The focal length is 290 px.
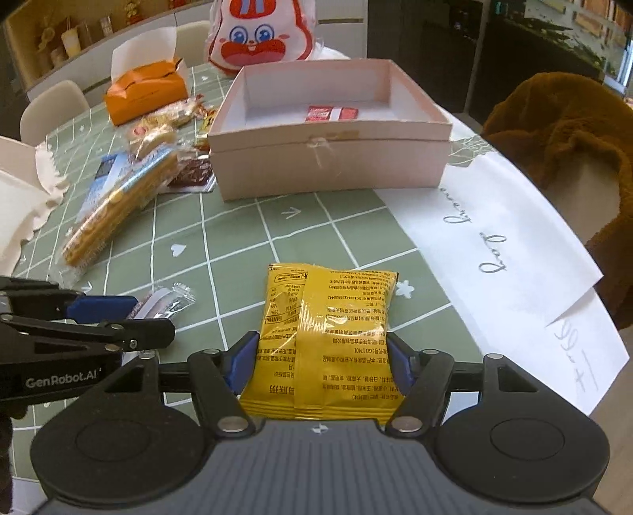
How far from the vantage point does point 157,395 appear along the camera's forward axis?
62 mm

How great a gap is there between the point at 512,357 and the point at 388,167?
0.18m

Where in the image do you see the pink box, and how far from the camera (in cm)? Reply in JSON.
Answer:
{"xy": [328, 163], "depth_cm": 23.0}

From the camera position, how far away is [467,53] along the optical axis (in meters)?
1.58

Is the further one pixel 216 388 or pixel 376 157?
pixel 376 157

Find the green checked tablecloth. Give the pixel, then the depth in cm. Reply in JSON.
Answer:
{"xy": [245, 222], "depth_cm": 23.7}

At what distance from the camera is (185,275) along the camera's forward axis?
0.21 m

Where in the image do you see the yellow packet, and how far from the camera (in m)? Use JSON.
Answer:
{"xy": [326, 313], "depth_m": 0.133}

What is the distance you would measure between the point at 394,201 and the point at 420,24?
2.32 meters

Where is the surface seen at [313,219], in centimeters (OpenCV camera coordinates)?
(-0.4, -3.9, 23.5)

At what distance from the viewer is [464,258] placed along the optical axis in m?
0.21

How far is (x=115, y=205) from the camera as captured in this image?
0.726 feet

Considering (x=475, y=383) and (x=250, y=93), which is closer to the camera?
(x=475, y=383)

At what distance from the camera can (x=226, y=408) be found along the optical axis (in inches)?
2.41

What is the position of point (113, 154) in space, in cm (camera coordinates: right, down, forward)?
(-28.2, -15.4, 31.1)

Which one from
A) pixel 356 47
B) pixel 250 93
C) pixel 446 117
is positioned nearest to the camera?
pixel 446 117

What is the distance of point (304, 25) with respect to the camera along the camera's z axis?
0.39 m

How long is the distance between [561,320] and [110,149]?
602 millimetres

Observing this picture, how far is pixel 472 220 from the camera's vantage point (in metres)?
0.23

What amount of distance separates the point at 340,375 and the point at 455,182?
228 mm
